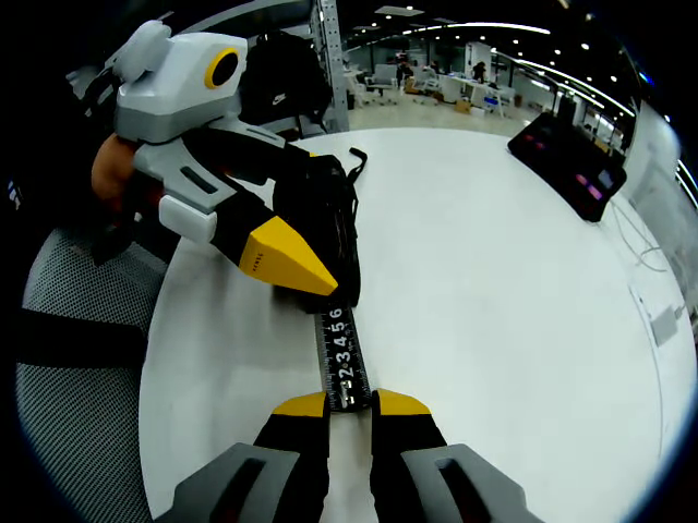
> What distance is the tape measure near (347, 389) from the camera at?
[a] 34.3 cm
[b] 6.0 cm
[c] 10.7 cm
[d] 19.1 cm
[c] 10.7 cm
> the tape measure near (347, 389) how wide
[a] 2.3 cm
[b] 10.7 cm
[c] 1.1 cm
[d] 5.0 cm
[a] 2.3 cm
